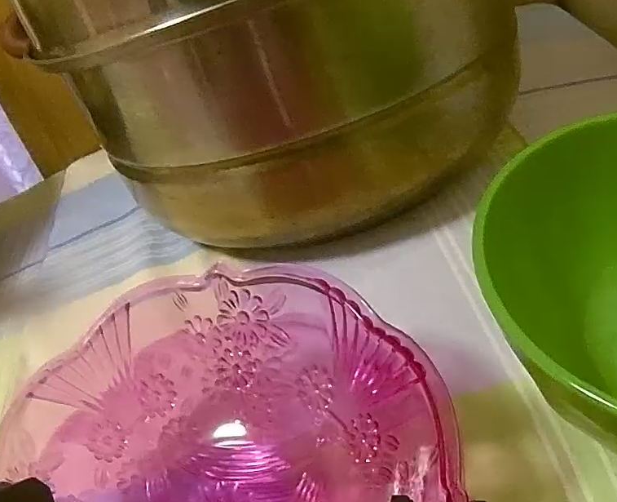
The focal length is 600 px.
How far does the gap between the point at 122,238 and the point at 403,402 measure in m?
0.290

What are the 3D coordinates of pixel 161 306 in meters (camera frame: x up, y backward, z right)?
(-0.018, -0.215, -0.053)

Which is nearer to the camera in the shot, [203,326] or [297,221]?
[203,326]

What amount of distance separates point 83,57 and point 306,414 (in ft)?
0.628

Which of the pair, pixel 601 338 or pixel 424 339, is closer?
pixel 601 338

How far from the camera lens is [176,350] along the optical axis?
0.697ft

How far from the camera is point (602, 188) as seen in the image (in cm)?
21.8

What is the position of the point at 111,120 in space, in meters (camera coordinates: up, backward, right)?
(0.069, -0.296, -0.102)

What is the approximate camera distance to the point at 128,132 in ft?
0.964

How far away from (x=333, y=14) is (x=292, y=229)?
0.112 metres

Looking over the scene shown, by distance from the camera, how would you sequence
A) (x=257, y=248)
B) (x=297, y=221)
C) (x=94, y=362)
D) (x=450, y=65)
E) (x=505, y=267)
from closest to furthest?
(x=505, y=267) → (x=94, y=362) → (x=450, y=65) → (x=297, y=221) → (x=257, y=248)

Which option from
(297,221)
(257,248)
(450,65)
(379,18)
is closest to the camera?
(379,18)

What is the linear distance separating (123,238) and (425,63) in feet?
0.788

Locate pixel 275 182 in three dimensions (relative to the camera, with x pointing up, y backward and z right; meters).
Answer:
(0.032, -0.286, -0.016)

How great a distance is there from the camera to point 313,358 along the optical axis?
19.6 cm

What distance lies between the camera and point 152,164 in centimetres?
29.9

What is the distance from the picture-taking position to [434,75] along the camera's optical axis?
268 mm

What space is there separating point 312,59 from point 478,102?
0.094 m

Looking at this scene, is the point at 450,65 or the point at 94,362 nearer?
the point at 94,362

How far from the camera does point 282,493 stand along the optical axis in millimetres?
188

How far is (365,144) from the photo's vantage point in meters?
0.277

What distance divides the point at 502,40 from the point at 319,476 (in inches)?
9.20

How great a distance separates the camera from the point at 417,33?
0.252 metres
